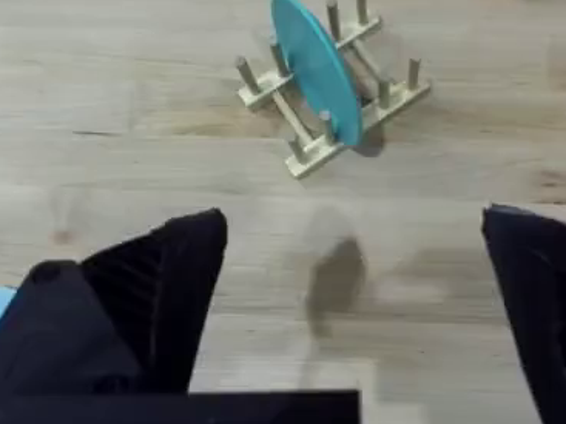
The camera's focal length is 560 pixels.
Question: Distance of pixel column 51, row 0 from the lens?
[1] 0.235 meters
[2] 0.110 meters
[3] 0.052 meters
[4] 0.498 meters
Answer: 4

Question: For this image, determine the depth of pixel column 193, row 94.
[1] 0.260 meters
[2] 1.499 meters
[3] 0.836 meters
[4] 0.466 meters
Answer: 4

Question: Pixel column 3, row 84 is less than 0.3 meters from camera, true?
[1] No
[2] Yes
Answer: 1

